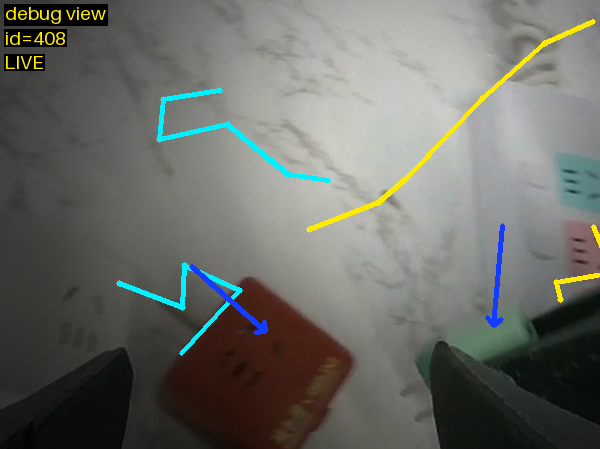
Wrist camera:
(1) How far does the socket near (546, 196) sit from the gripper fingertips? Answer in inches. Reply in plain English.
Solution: Straight-line range from the fingertips to the socket near (546, 196): 9.4 inches.
